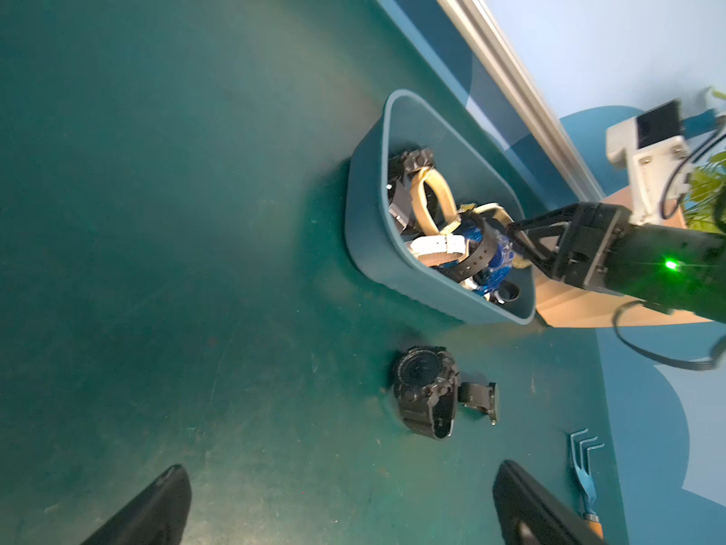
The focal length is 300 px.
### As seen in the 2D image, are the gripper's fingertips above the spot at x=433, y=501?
yes

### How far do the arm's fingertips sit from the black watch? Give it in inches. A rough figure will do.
6

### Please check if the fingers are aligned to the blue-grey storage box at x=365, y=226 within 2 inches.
yes

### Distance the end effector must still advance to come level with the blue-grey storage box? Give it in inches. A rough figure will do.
7

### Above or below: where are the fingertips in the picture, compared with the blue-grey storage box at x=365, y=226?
below

